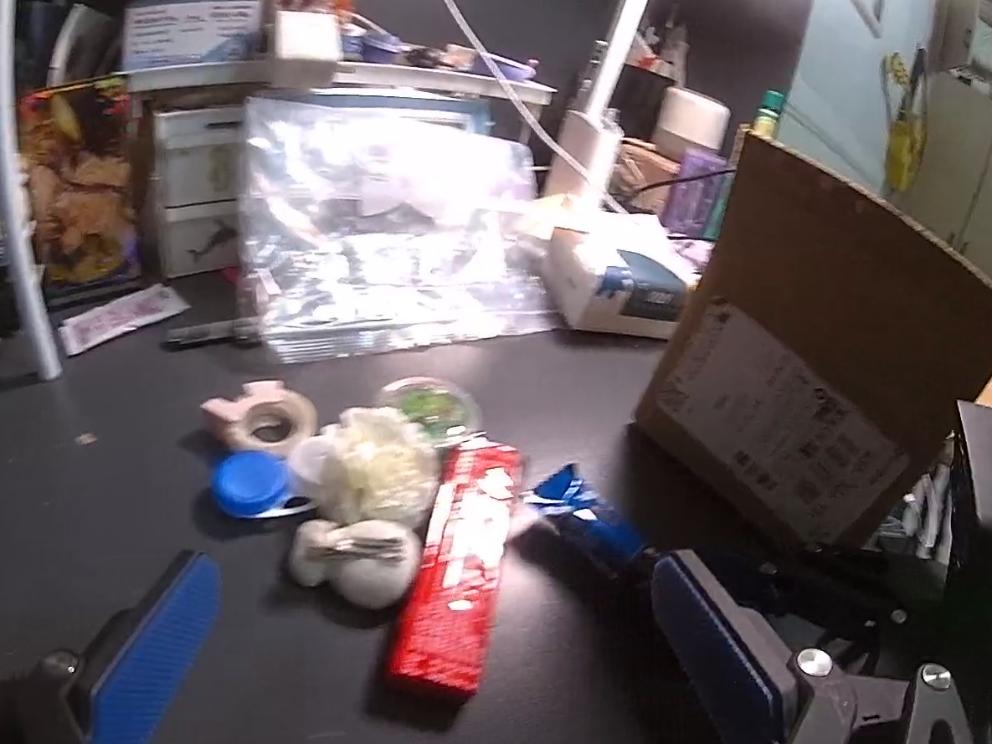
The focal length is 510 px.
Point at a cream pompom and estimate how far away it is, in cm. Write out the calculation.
Location: (377, 462)
Edges: (322, 463), (439, 469)
Apparent size = √((439 - 322)² + (469 - 463)²) = 117 px
Physical size ≈ 4.8 cm
Distance = focal length × physical size / apparent size = 510 × 4.8 / 117 = 20.9 cm
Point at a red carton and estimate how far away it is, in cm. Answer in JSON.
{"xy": [461, 575], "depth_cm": 18.1}
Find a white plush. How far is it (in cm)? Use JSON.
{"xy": [357, 558], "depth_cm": 17.8}
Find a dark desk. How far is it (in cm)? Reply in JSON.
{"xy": [22, 491], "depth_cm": 18.1}
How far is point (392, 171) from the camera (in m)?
0.320
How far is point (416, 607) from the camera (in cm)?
16.8
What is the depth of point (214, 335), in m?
0.288
